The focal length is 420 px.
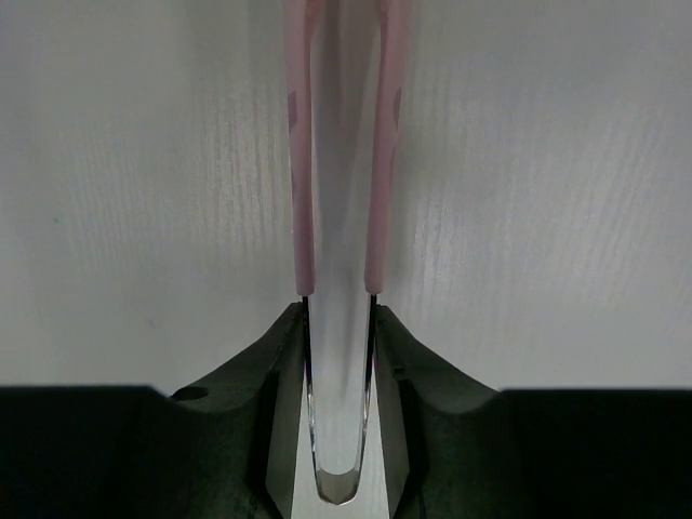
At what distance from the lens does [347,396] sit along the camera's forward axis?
0.19m

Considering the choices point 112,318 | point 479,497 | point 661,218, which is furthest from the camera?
point 112,318

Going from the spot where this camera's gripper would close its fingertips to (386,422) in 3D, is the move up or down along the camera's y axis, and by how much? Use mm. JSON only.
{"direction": "down", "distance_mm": 23}

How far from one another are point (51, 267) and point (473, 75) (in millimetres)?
174

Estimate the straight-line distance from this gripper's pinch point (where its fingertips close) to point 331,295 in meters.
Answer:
0.02

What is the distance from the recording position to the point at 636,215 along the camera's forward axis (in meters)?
0.15

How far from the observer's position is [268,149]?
0.483 feet

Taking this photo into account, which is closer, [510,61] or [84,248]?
[510,61]

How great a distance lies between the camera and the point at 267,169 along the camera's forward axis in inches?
5.90

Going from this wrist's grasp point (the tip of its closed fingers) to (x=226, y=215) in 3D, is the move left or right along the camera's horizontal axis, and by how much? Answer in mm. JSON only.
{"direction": "left", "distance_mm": 43}

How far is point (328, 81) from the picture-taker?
0.453 ft

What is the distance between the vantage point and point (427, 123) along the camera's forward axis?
0.468 ft

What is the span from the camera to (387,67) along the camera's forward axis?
0.13m

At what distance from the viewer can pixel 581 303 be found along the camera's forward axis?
0.17 metres

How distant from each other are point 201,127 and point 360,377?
0.392 ft

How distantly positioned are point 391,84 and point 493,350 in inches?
4.49

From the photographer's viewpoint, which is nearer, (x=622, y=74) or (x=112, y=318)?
(x=622, y=74)

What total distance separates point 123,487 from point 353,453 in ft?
0.62

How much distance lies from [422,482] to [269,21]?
0.13 m

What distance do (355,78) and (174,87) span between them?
0.198 ft

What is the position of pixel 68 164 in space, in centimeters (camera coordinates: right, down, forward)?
(-10.1, -3.6, 15.1)

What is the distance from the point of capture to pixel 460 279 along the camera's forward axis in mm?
165

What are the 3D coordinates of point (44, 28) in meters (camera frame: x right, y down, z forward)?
(-0.097, -0.075, 0.134)

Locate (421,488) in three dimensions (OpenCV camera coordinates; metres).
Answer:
(0.012, 0.036, 0.067)

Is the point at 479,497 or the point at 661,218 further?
the point at 661,218

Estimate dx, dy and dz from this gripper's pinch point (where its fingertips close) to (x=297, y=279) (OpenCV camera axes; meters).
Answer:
(-0.017, -0.013, 0.013)

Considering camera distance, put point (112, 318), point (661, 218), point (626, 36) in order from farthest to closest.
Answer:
1. point (112, 318)
2. point (661, 218)
3. point (626, 36)
